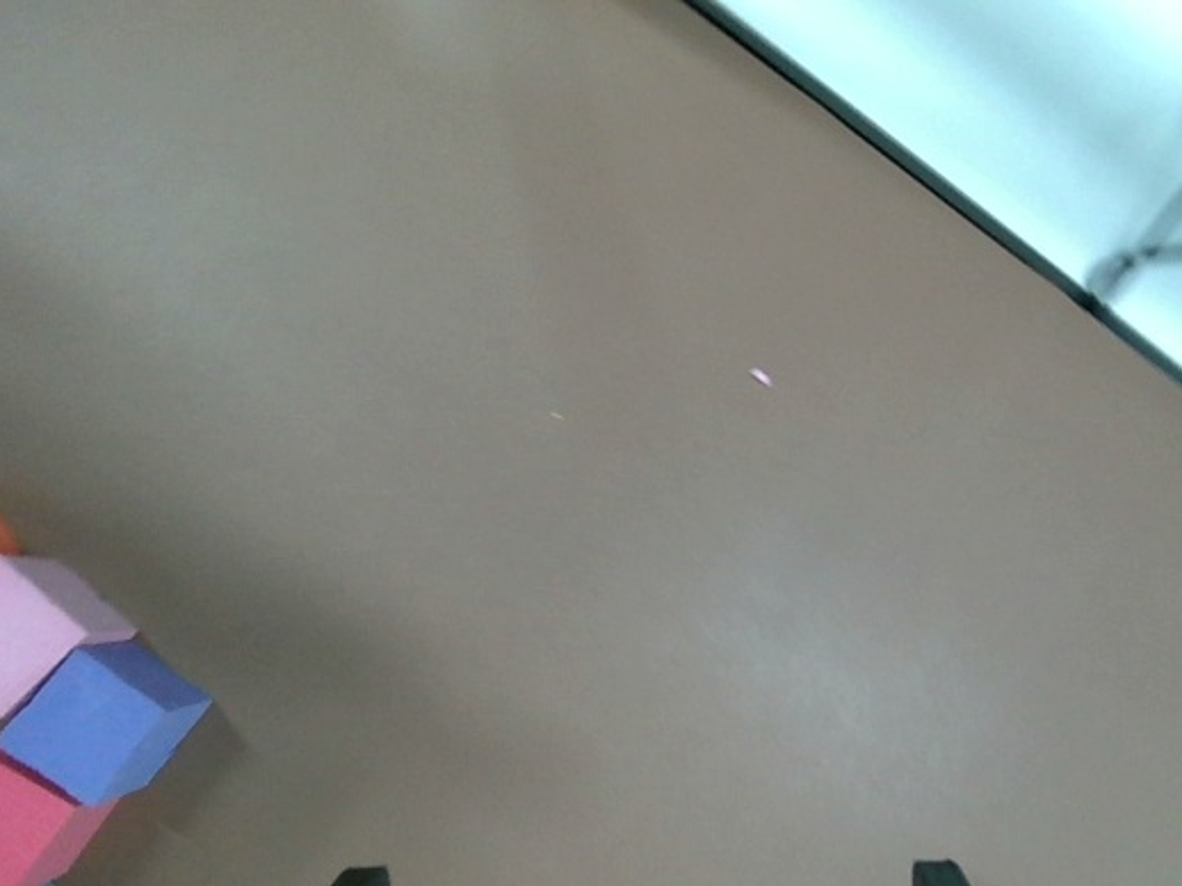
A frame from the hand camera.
**Question:** If this photo were placed immediately to the left of another photo, would the cube near (106,720) be closer to the join than to this photo's outer edge?
**Answer:** no

**Question:** The cube near (106,720) lands on which side, left or right, if the image is flipped side-to-side?
**Answer:** right

